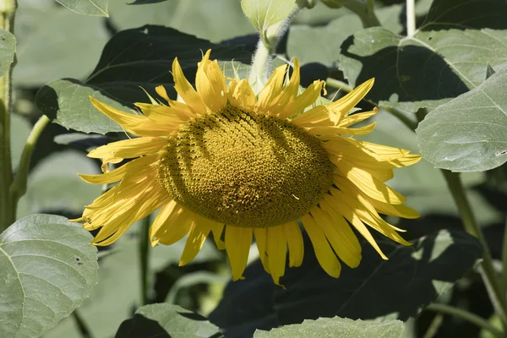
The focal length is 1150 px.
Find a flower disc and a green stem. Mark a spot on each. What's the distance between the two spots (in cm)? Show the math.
Flower disc: at (246, 168), depth ~ 79.8 cm
Green stem: at (25, 164), depth ~ 88.5 cm
Difference across the image ~ 17.0 cm
Depth difference = 88.5 - 79.8 = 8.7 cm
Distance = sqrt(difference across the image**2 + depth difference**2) = sqrt(17.0**2 + 8.7**2) = 19.1 cm
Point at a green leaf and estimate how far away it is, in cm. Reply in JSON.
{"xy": [351, 286], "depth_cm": 93.9}
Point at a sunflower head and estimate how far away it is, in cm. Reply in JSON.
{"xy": [250, 172], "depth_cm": 80.0}
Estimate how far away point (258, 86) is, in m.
0.80
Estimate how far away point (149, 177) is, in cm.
85.9
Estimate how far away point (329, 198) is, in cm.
85.9
